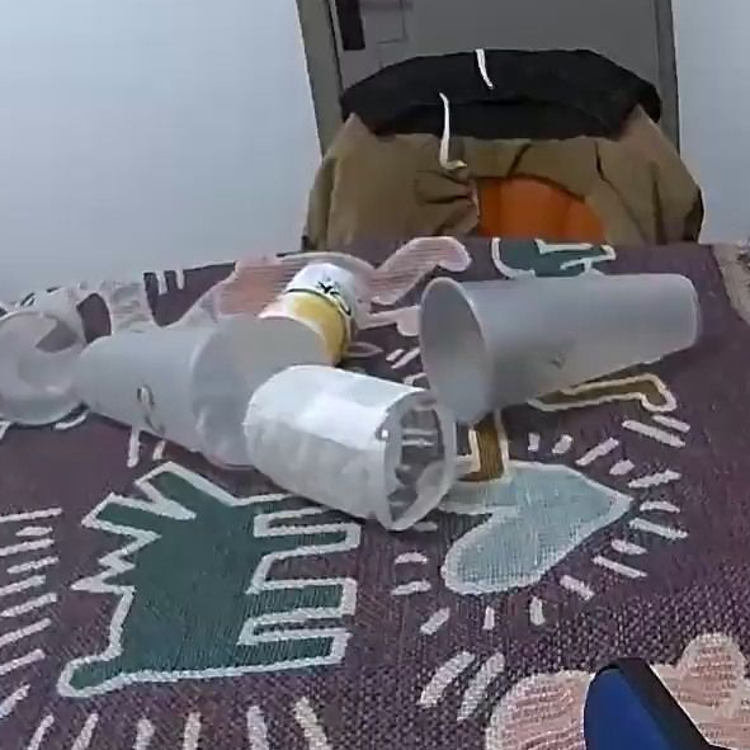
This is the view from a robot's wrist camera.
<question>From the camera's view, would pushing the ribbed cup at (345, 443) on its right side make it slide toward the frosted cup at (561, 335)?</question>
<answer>no</answer>
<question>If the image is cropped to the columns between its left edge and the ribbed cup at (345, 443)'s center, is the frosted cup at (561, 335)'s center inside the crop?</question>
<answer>no</answer>
